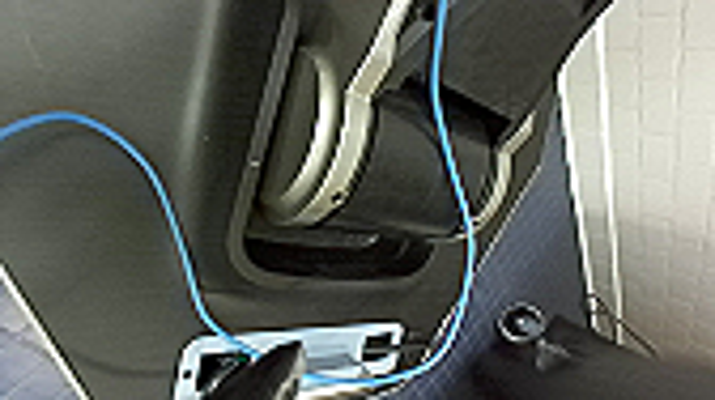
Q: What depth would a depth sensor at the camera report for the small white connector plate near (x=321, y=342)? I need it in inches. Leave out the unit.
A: 13.2
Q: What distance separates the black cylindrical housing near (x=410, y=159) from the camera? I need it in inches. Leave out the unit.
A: 9.3
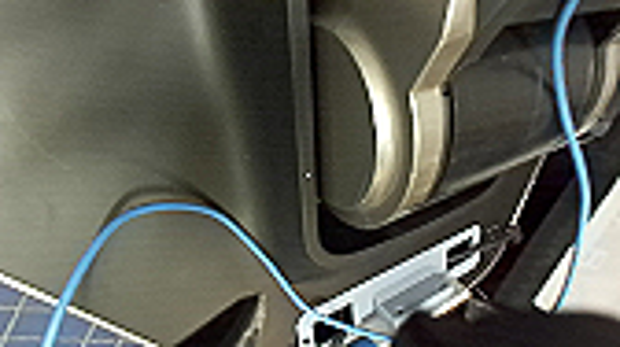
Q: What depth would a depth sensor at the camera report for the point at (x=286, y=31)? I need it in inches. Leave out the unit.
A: 6.1
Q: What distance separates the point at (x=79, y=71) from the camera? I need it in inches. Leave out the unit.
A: 6.1
